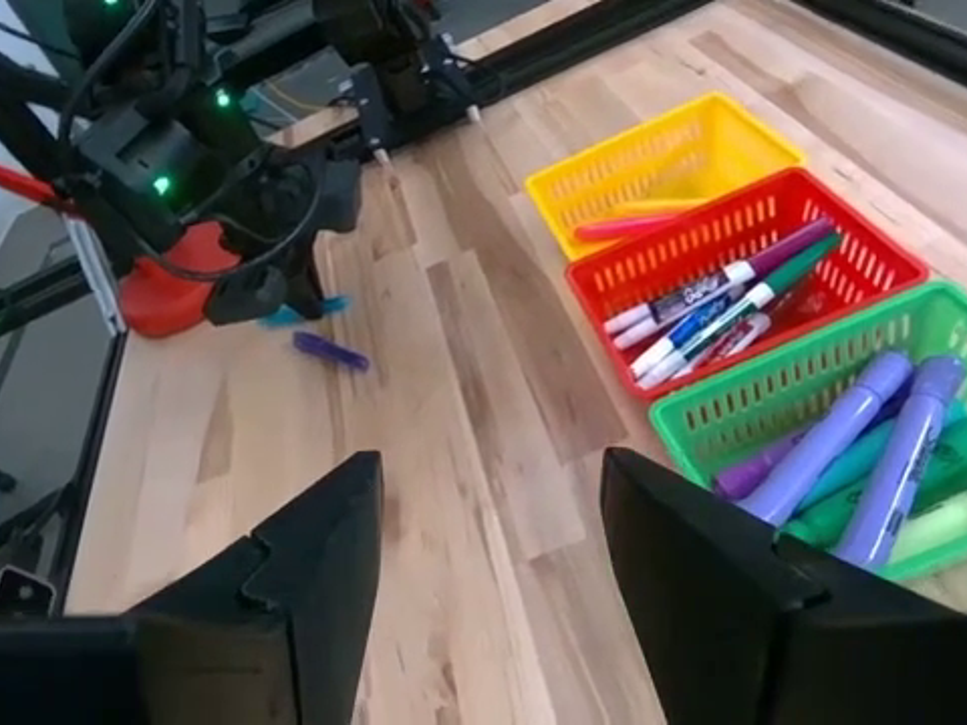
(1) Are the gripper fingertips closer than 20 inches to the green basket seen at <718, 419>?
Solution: Yes
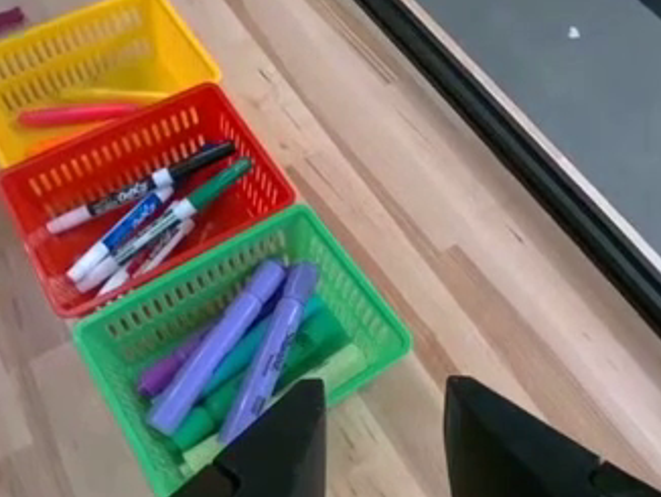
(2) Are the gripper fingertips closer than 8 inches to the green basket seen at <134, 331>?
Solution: No
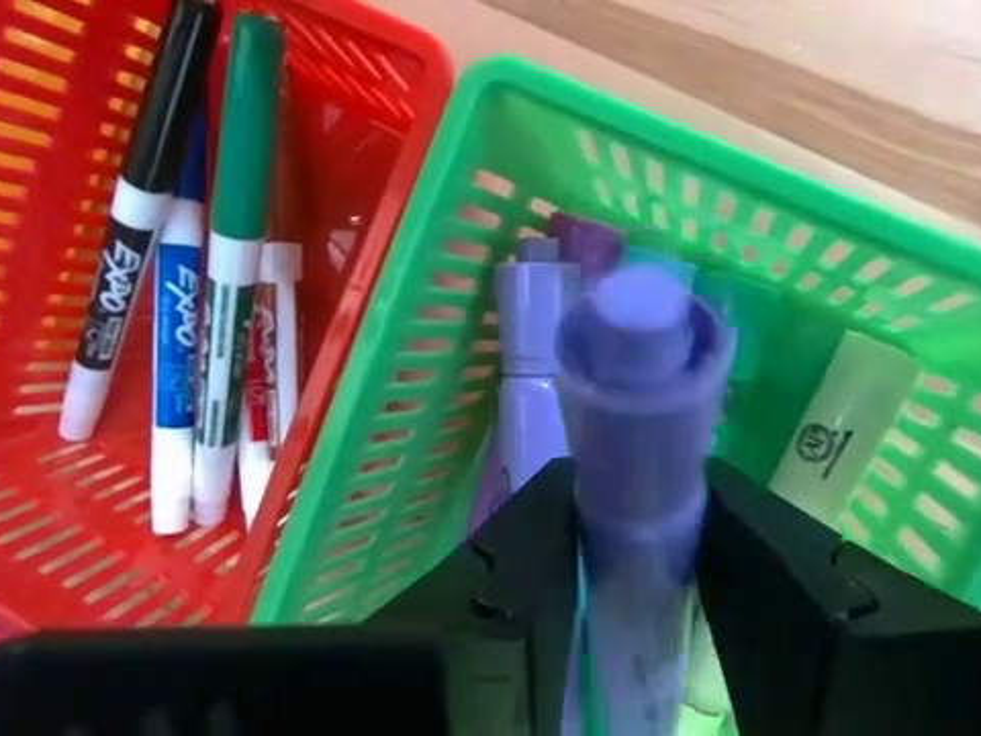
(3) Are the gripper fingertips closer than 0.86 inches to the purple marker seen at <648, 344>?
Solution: No
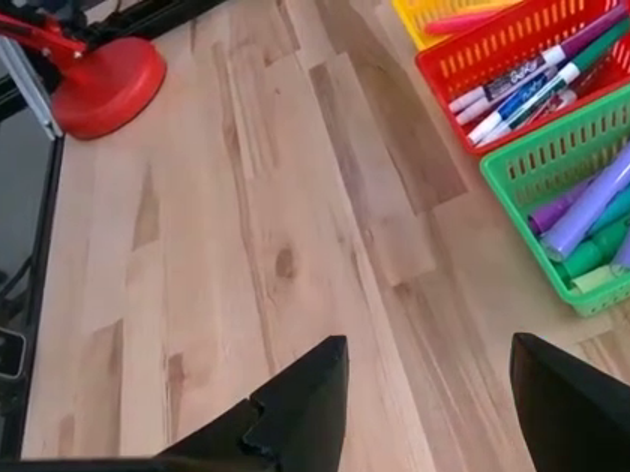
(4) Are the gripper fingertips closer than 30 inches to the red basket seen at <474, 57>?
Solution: Yes
